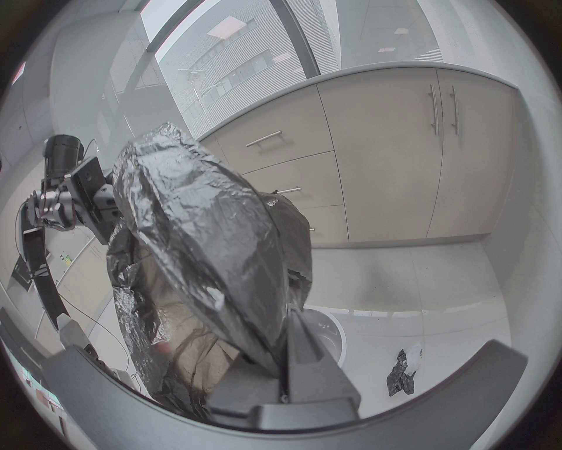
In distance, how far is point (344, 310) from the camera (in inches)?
22.34

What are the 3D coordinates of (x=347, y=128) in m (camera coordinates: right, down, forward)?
(0.207, -0.299, 0.399)

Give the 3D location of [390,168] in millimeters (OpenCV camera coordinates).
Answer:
(371, -191, 425)

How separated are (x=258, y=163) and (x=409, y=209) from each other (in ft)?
2.10

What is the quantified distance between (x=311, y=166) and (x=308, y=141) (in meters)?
0.09

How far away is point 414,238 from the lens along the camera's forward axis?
1.823ft

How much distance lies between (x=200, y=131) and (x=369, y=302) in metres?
1.61

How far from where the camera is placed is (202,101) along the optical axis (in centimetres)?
90.0

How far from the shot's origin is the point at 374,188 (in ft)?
1.62

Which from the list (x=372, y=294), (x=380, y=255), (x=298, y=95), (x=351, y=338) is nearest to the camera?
(x=298, y=95)

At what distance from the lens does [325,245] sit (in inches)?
33.97

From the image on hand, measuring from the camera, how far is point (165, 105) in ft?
2.98

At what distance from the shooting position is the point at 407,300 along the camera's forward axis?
0.47 meters

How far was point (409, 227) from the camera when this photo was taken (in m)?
0.53

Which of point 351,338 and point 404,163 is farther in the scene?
point 351,338

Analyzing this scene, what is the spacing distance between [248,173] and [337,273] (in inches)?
25.35

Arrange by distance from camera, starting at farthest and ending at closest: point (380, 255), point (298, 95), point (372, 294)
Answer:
1. point (380, 255)
2. point (372, 294)
3. point (298, 95)

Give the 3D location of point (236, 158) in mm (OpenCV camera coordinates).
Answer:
(-192, -286, 606)

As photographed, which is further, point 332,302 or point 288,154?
point 332,302

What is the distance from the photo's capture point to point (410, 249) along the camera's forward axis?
2.085 feet

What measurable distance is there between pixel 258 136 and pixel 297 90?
0.700 ft

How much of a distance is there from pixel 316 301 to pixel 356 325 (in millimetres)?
209

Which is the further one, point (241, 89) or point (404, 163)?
point (241, 89)
